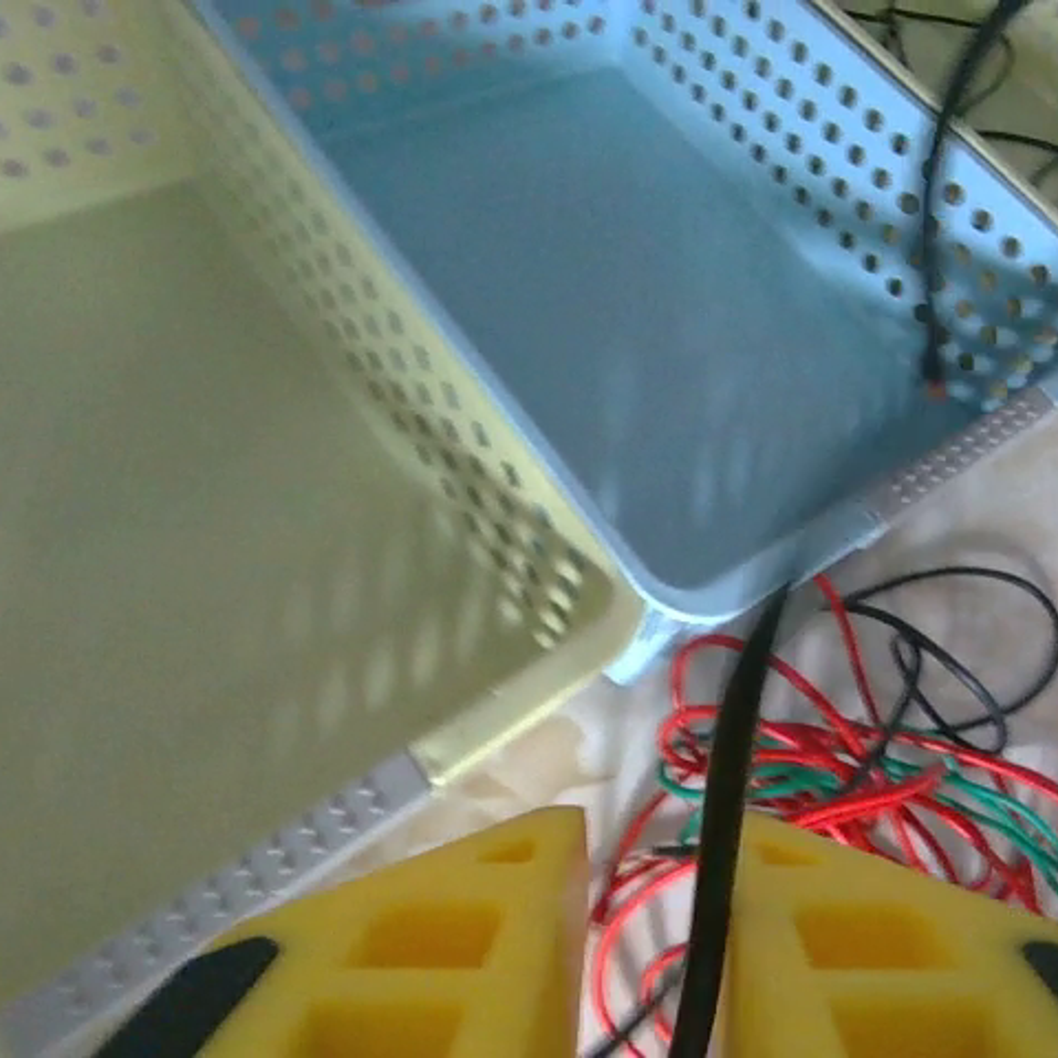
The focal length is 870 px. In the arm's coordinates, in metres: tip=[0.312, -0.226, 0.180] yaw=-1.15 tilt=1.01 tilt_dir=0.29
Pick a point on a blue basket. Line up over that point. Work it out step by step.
Blue basket: at (646, 208)
Going straight down, the gripper lands at: (519, 972)
Error right in the picture ≈ 0.032 m
Error up in the picture ≈ 0.301 m
Picture right, in the arm's axes = (cos(yaw), sin(yaw)) = (cos(-1.15), sin(-1.15)) = (0.408, -0.913)
Picture up, in the arm's axes = (-sin(yaw), cos(yaw)) = (0.913, 0.408)
Move = error right · picture right + error up · picture up = 0.032 · (0.408, -0.913) + 0.301 · (0.913, 0.408) = (0.288, 0.094) m
New position = tip + move = (0.312, -0.226) + (0.288, 0.094) = (0.600, -0.132) m
Distance to move = √(0.288² + 0.094²) = 0.303 m
Already lined up (within 0.02 m)? 0.303 ≥ 0.02, so no
